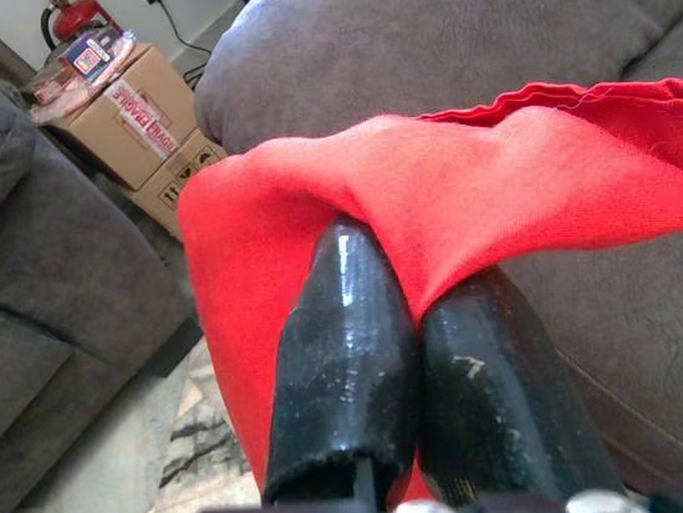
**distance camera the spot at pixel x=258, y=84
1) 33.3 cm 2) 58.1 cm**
1) 33.3 cm

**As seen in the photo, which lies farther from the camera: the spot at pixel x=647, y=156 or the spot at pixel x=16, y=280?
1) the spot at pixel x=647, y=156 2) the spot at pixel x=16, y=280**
2) the spot at pixel x=16, y=280

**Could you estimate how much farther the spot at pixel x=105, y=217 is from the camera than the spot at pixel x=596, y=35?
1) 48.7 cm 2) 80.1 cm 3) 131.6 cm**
1) 48.7 cm

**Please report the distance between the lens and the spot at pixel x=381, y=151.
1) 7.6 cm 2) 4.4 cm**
1) 7.6 cm

